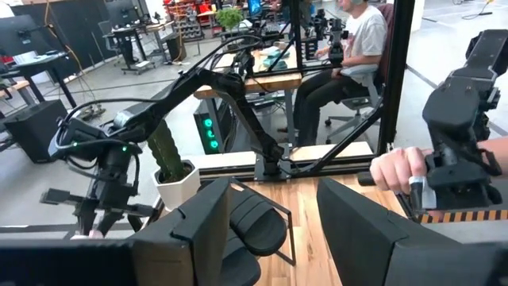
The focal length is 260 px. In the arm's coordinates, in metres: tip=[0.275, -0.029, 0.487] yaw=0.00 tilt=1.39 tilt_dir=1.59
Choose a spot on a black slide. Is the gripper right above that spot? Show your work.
Black slide: at (256, 222)
Going straight down, the gripper lands: below the image
Gap right in the image ≈ -0.055 m
Gap up in the image ≈ 0.275 m
Image right, in the arm's axes = (cos(yaw), sin(yaw)) = (cos(0.00), sin(0.00)) = (1.000, 0.000)
Image up, in the arm's axes = (-sin(yaw), cos(yaw)) = (0.000, 1.000)
Move = gap right · image right + gap up · image up = -0.055 · (1.000, 0.000) + 0.275 · (0.000, 1.000) = (-0.055, 0.275) m
Goal = tip + move = (0.275, -0.029) + (-0.055, 0.275) = (0.220, 0.246) m
Length of the move = √((-0.055)² + 0.275²) = 0.280 m
Lined up (within 0.02 m)? 0.280 ≥ 0.02, so no
